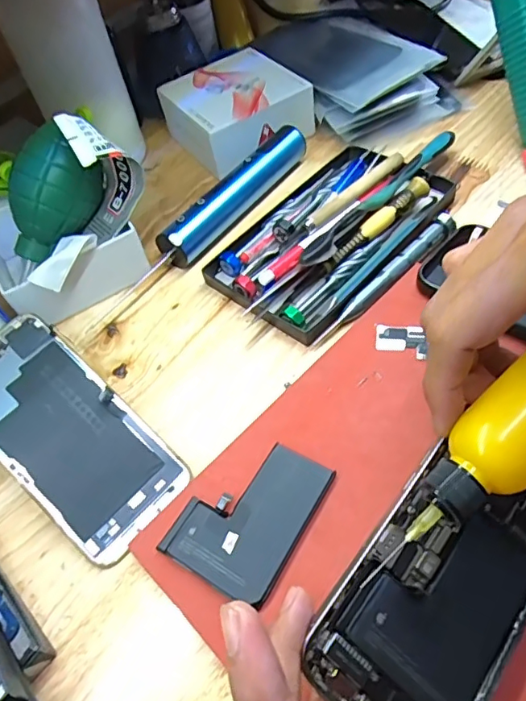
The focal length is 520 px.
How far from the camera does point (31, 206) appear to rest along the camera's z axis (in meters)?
0.36

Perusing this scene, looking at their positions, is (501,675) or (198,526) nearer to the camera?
(501,675)

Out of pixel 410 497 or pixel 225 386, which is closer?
pixel 410 497

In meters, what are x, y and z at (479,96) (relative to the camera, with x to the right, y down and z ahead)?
(0.195, -0.229, 0.474)

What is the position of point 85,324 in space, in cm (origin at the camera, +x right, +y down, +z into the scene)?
(-12.6, -1.9, 37.2)

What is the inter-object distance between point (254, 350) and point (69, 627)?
18.2cm

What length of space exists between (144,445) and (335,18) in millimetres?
444

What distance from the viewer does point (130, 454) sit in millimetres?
288

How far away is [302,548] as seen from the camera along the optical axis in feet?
0.82

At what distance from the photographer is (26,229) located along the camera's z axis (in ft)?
1.21

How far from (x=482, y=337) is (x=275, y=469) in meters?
0.13

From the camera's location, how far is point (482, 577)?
21.7 centimetres

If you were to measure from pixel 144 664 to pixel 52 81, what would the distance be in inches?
16.10

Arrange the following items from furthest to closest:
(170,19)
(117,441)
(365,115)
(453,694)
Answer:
(170,19), (365,115), (117,441), (453,694)

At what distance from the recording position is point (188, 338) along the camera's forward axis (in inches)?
13.85

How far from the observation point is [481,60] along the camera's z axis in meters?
0.45

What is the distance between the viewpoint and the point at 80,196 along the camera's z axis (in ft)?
1.21

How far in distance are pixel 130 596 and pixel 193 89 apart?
1.320ft

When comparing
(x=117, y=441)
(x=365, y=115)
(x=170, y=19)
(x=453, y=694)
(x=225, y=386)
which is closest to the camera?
(x=453, y=694)

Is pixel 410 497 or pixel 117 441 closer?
pixel 410 497

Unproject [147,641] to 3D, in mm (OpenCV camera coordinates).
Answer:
(-54, 135, 243)

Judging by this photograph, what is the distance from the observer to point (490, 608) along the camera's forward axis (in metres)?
0.21

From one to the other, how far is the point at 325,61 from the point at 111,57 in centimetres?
18.0
